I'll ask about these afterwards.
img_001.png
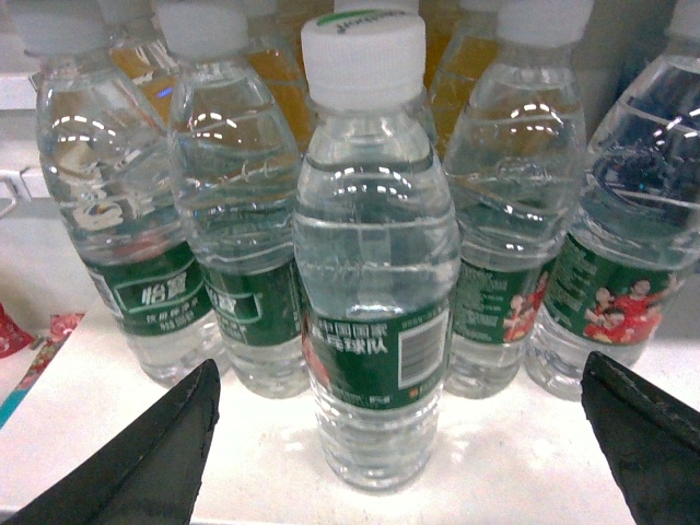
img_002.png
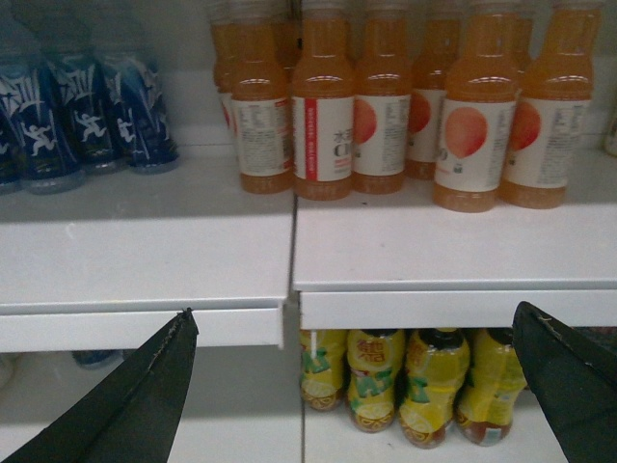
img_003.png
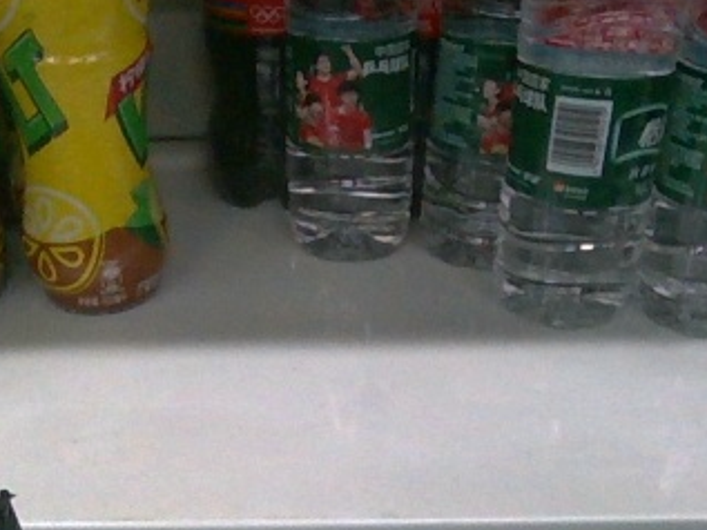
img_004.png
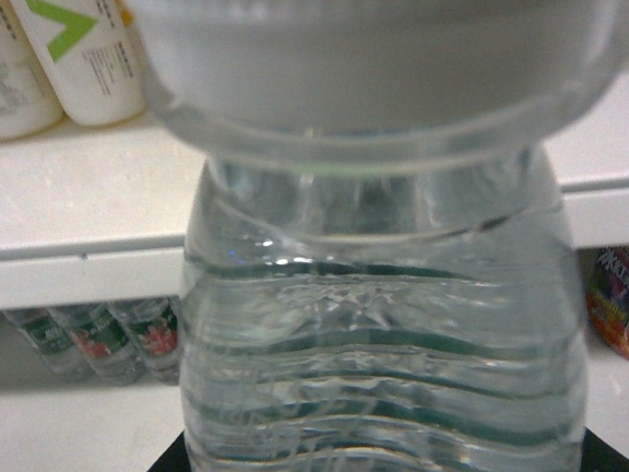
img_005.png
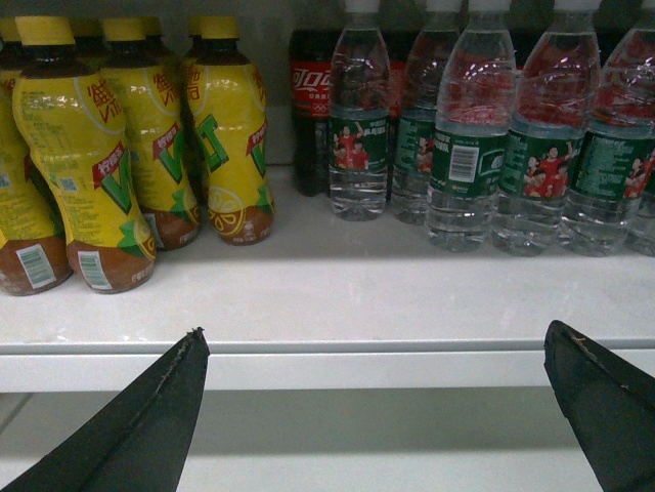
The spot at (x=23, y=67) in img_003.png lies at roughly 0.356 m from the camera.
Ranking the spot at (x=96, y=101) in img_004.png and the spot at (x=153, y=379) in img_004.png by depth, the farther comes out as the spot at (x=153, y=379) in img_004.png.
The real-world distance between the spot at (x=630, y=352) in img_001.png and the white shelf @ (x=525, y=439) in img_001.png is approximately 0.079 m.
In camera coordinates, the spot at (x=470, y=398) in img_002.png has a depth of 0.464 m.
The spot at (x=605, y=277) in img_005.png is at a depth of 0.368 m.
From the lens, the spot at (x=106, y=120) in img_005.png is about 0.290 m away.
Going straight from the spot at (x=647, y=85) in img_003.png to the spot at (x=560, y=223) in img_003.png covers 0.064 m.
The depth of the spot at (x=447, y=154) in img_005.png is 0.363 m.
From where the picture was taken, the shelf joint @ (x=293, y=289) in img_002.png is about 0.300 m away.
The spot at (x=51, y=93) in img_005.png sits 0.266 m from the camera.
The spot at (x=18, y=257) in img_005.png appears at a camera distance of 0.324 m.
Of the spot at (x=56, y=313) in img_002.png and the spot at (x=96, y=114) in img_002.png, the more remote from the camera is the spot at (x=96, y=114) in img_002.png.
